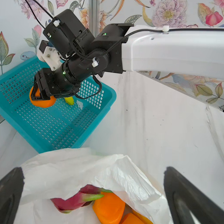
Estimate the left/right move needed to align the gripper with the pink dragon fruit at 79,198. In inches, please. Number only. Use signs: + is right.
=> -1.1
Work out how far the pink dragon fruit at 79,198 is from the camera's viewpoint. In inches, please. Number only.
=> 11.8
